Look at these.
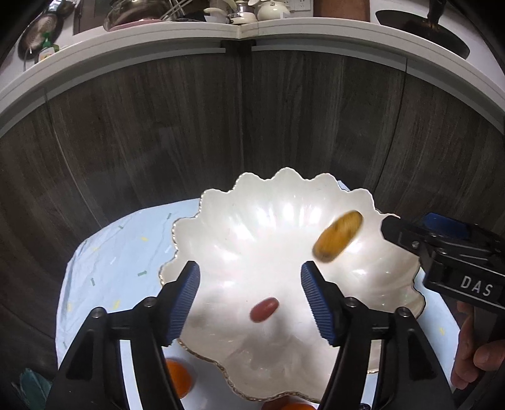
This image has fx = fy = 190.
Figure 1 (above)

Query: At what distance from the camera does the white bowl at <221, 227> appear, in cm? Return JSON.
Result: {"result_cm": 25.2}
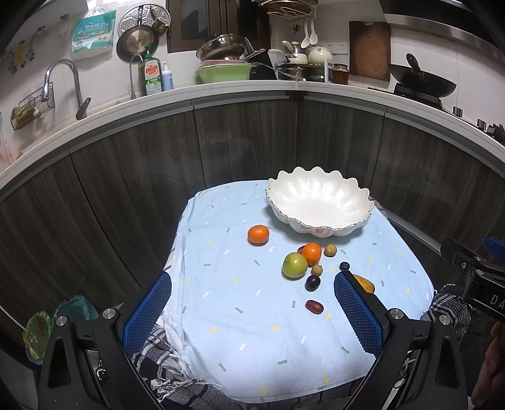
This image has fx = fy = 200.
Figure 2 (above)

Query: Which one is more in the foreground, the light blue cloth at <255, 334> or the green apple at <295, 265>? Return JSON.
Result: {"result": "light blue cloth"}
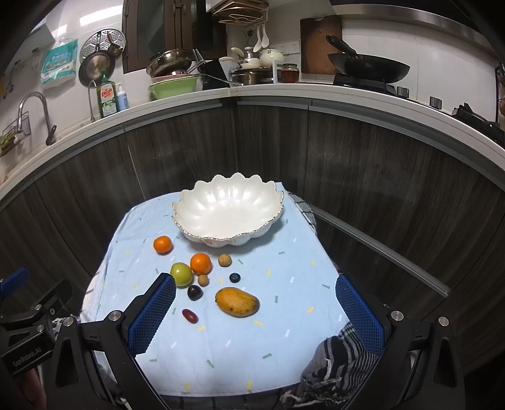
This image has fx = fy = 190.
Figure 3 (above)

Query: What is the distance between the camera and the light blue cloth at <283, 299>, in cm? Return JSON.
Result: {"result_cm": 32.6}
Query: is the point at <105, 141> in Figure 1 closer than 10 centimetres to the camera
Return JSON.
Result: {"result": false}
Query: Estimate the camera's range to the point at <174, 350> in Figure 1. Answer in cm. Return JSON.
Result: {"result_cm": 16.0}
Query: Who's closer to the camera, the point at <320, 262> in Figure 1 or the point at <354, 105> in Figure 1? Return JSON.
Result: {"result": "point at <320, 262> in Figure 1"}
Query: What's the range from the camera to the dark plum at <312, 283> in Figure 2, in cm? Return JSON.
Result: {"result_cm": 32.4}
